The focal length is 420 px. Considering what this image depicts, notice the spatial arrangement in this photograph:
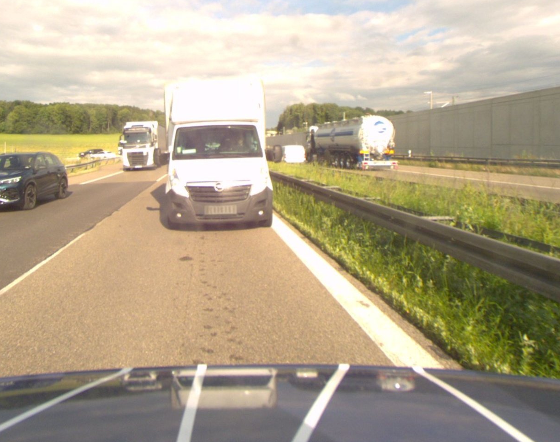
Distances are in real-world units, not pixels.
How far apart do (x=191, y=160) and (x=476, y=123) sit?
131ft

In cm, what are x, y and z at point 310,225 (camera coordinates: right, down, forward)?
(48, 5, 815)

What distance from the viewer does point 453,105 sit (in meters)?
44.9

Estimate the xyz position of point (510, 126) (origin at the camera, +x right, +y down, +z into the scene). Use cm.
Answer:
(1834, -793, 3770)

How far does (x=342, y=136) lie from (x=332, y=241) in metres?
27.2

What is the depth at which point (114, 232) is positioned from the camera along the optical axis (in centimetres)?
825

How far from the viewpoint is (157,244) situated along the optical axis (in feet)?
23.9

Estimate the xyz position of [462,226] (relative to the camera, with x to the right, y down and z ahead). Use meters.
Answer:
(2.01, 0.03, 5.36)

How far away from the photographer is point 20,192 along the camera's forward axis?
33.3 ft

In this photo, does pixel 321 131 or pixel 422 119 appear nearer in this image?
pixel 321 131

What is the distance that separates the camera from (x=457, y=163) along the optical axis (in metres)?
34.6

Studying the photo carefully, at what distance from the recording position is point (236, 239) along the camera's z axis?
7843 mm

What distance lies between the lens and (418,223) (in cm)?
600

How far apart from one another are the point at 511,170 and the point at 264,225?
980 inches

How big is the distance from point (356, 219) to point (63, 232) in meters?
5.84

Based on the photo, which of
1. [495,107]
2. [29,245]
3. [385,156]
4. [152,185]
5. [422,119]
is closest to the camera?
[29,245]

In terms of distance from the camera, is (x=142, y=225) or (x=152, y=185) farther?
(x=152, y=185)

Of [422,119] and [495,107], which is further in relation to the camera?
[422,119]

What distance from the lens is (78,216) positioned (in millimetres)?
10276

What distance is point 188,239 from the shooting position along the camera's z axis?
7.74 meters

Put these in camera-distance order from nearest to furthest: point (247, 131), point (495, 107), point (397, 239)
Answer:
point (397, 239) → point (247, 131) → point (495, 107)

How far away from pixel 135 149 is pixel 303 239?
2583cm

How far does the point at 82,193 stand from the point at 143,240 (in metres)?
10.1
